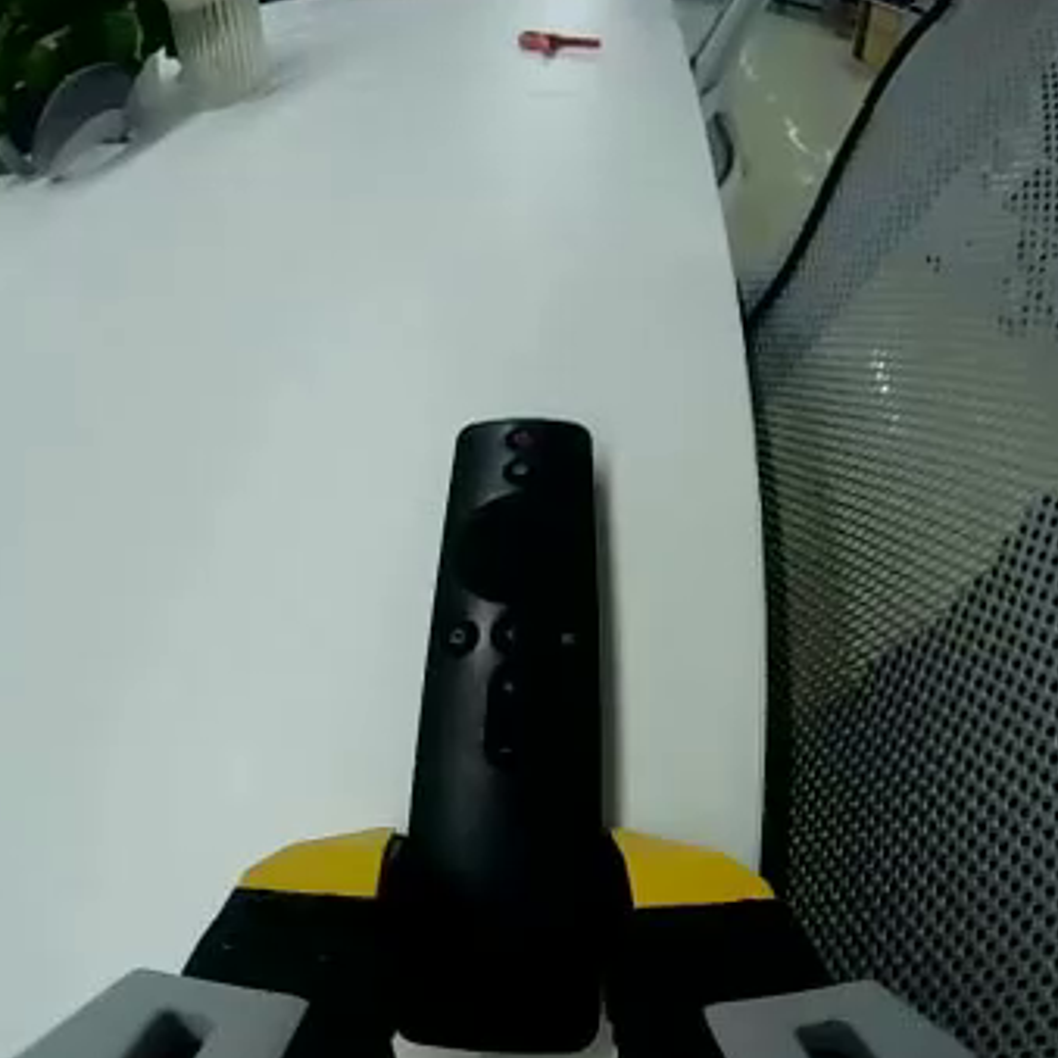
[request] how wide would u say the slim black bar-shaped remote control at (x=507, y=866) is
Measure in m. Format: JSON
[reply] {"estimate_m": 0.034}
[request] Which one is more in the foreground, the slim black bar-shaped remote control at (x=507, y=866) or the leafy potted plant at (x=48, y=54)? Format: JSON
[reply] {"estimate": "slim black bar-shaped remote control"}
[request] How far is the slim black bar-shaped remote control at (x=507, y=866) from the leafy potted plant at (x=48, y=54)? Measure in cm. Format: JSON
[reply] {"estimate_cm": 65.9}
